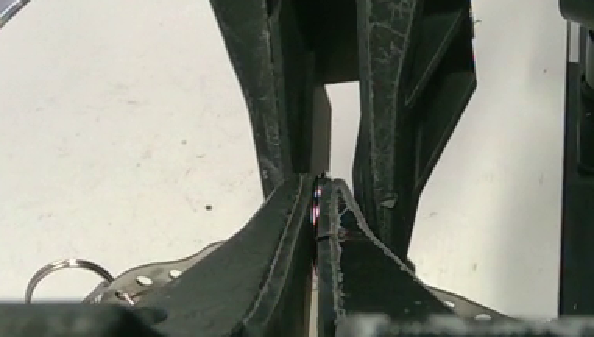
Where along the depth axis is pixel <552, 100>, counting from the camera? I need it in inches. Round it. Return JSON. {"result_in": 23}
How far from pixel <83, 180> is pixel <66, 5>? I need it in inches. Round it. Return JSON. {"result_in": 15}
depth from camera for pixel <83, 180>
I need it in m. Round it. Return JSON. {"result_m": 0.64}
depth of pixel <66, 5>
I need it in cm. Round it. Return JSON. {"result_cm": 91}
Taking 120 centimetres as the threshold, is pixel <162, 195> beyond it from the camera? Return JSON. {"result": false}
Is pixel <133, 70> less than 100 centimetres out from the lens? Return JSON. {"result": true}
